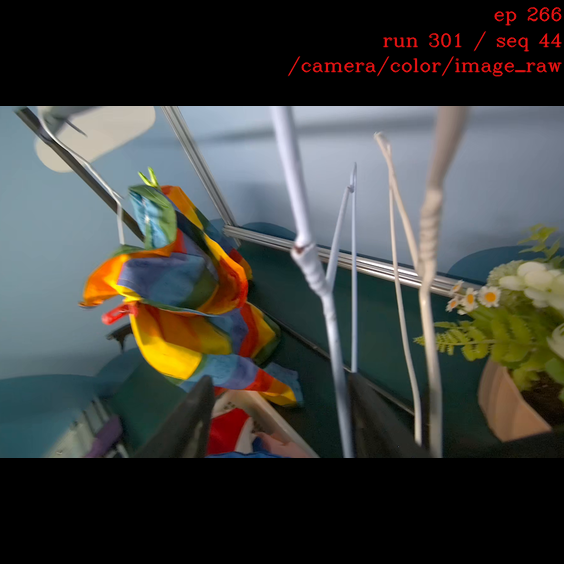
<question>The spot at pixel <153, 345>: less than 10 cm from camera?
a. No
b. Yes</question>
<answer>a.</answer>
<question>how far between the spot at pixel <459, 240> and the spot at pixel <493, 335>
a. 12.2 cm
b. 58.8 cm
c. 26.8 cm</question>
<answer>c.</answer>
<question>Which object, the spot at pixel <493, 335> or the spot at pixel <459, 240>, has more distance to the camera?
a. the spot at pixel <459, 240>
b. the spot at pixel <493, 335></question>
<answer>a.</answer>
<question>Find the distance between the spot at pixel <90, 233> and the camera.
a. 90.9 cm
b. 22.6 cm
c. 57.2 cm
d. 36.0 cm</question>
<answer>c.</answer>
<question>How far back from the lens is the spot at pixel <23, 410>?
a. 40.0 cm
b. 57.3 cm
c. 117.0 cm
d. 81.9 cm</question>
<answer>b.</answer>
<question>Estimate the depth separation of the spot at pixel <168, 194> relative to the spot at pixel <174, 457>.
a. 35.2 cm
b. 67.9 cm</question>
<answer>a.</answer>
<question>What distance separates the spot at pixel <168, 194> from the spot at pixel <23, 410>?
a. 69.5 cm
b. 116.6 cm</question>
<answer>a.</answer>
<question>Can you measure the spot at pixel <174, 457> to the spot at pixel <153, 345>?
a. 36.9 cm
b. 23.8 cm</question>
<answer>b.</answer>
